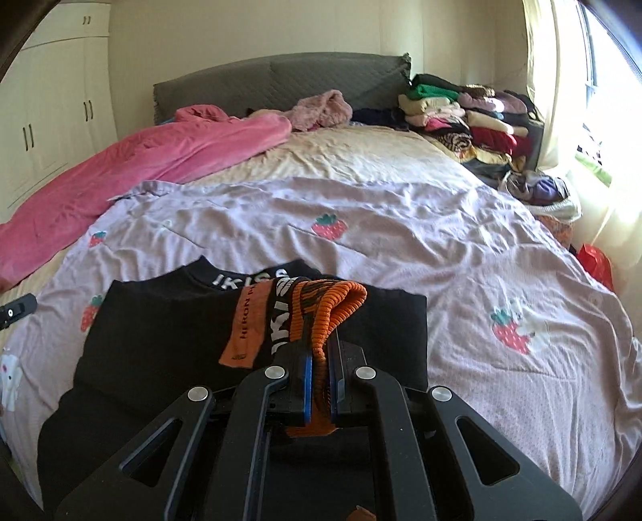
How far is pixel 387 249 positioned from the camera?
0.329 meters

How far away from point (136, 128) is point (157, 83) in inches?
20.40

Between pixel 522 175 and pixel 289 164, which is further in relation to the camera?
pixel 522 175

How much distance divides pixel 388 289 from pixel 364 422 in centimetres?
20.9

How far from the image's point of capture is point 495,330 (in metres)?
0.215

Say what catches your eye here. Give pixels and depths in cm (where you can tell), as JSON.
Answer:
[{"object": "strawberry-print sheet", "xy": [401, 225], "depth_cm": 34.6}, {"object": "gray padded headboard", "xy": [281, 85], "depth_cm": 149.6}, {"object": "wide bed", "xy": [362, 168], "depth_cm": 68.1}, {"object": "pink blanket", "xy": [141, 164], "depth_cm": 60.0}, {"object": "sunlit window", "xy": [601, 80]}]

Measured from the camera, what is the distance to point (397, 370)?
0.186 meters

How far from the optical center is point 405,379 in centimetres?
17.8

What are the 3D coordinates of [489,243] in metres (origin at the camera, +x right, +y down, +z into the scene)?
(0.276, -0.030, 0.331)

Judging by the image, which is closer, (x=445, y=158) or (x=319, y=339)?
(x=319, y=339)

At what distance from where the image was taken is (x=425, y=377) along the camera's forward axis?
0.592 feet

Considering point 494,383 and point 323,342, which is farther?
point 494,383

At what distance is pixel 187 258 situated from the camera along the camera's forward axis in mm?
330

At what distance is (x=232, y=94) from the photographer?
1516mm

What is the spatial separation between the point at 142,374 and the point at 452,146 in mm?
1589

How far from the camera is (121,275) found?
29.5cm

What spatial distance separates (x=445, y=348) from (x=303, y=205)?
1.048 ft

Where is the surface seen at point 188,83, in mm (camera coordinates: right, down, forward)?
(-1092, -1498, 1427)
